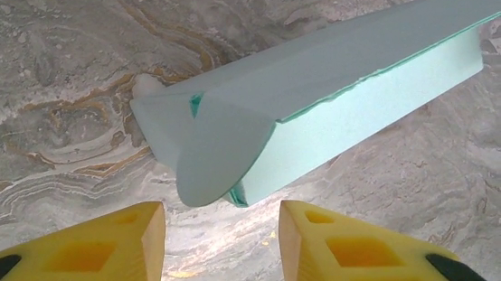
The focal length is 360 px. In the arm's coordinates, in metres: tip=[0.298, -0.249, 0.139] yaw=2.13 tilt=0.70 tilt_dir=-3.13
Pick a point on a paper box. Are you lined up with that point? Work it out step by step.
Paper box: at (249, 126)
Where the gripper would land, going straight down: (135, 175)
Offset right in the image ~ 0.005 m
Offset up in the image ~ 0.025 m
Image right, in the arm's axes = (cos(yaw), sin(yaw)) = (cos(2.13), sin(2.13)) = (-0.531, 0.848)
Image up, in the arm's axes = (-sin(yaw), cos(yaw)) = (-0.848, -0.531)
Move = offset right * image right + offset up * image up = 0.005 * (-0.531, 0.848) + 0.025 * (-0.848, -0.531) = (-0.024, -0.009) m
New position = tip + move = (0.298, -0.249) + (-0.024, -0.009) = (0.274, -0.258) m
Distance to move = sqrt((-0.024)**2 + (-0.009)**2) = 0.026 m
Lined up (within 0.02 m)? 0.026 >= 0.02, so no
